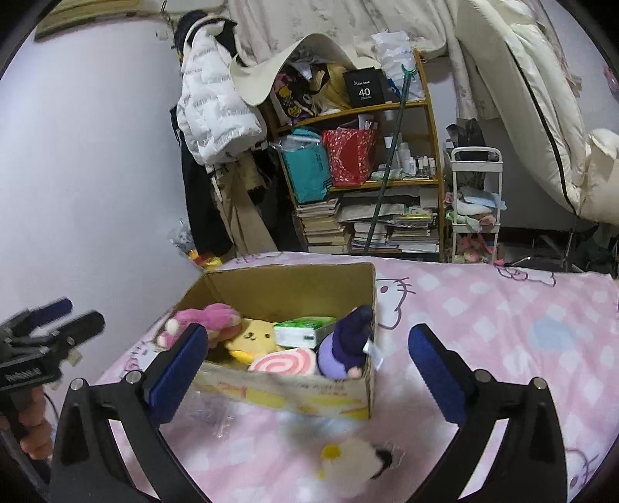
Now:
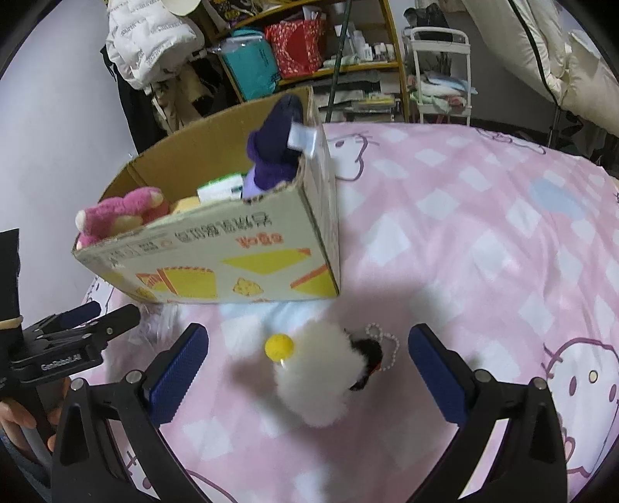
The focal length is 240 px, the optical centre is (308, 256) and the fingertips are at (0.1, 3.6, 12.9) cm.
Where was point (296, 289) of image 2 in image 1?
[342, 414]
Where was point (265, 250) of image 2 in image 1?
[333, 397]
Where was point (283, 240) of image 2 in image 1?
[346, 395]
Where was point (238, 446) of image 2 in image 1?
out of view
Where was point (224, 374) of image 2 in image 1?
[278, 460]
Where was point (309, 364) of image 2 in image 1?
[348, 464]
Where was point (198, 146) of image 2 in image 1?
[274, 283]
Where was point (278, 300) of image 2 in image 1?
[325, 416]
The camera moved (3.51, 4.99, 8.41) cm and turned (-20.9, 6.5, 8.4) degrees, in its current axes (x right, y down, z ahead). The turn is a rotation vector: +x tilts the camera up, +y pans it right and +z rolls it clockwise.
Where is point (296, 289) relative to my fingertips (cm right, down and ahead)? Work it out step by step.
Match in image 1: (342, 414)
Lens distortion: too large to triangulate
Estimated depth ~ 17.0 cm
Right of the camera = (x - centre x) * depth / focal length = (296 - 308) * 17.0 / 240 = -0.8 cm
Down from the camera = (y - centre y) * depth / focal length = (289 - 256) * 17.0 / 240 = 2.3 cm
From the fingertips = (right, down, depth) - fingertips = (-0.8, 2.3, 17.0) - (0.1, 3.6, 12.9) = (-0.9, -1.3, 4.1) cm
Between the fingers? no
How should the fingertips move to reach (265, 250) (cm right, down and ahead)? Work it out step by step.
Match in image 1: (333, 397)
Lens distortion: too large to triangulate
Estimated depth ~ 12.9 cm
Right of the camera = (x - centre x) * depth / focal length = (265 - 308) * 12.9 / 240 = -2.3 cm
Down from the camera = (y - centre y) * depth / focal length = (250 - 256) * 12.9 / 240 = -0.3 cm
From the fingertips = (right, down, depth) - fingertips = (-2.3, -0.3, 12.9) - (0.1, 3.6, 12.9) = (-2.4, -3.9, 0.0) cm
Between the fingers? no
